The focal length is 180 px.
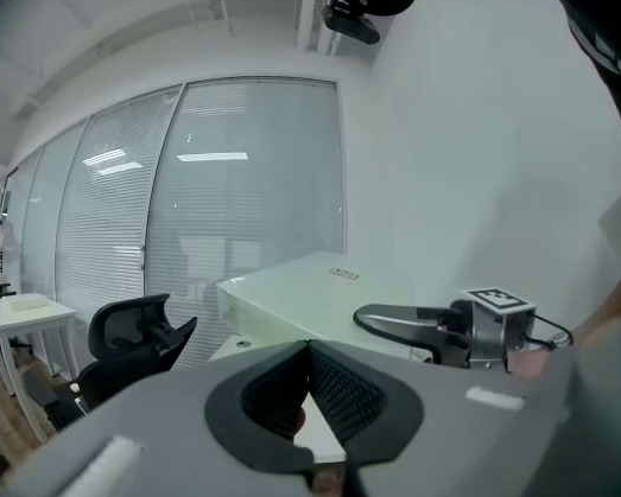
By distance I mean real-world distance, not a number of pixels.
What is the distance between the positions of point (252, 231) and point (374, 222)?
25.48 inches

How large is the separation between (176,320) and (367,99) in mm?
1829

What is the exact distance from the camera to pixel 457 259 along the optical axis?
51.5cm

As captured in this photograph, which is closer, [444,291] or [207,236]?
[444,291]

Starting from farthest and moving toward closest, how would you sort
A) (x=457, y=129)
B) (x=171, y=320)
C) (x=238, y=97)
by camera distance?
(x=238, y=97) > (x=171, y=320) > (x=457, y=129)

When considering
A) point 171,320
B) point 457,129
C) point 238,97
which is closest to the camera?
point 457,129

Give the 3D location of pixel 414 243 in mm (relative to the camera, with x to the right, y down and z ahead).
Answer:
(473, -25, 745)

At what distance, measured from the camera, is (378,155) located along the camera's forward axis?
986 mm

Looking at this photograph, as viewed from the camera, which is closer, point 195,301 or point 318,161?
point 195,301

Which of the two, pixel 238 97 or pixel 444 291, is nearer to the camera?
pixel 444 291

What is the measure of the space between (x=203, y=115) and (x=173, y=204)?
1.992 feet

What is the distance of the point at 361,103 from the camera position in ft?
3.334

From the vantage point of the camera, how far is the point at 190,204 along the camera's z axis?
0.840 m

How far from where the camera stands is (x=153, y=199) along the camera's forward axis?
81.1 centimetres

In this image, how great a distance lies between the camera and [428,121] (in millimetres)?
622

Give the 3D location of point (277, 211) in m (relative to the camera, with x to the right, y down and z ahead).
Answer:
(-0.169, -0.189, 0.899)

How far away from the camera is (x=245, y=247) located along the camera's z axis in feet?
2.827

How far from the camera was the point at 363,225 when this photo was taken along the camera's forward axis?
3.068 feet

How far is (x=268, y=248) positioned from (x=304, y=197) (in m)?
0.324

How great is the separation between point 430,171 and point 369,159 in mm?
417

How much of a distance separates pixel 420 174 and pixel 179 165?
1.254 meters

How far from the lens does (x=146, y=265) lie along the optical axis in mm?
776

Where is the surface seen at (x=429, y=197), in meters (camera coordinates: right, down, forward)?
(0.495, -0.218, 0.658)
